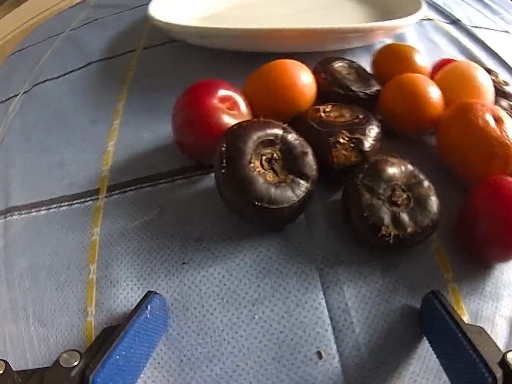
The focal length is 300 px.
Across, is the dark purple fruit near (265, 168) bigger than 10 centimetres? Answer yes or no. no
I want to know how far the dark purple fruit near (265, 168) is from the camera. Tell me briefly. Close to 11.8 centimetres.
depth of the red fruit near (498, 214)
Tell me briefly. 10.2 centimetres, roughly.
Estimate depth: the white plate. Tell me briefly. Its depth is about 25.5 centimetres.
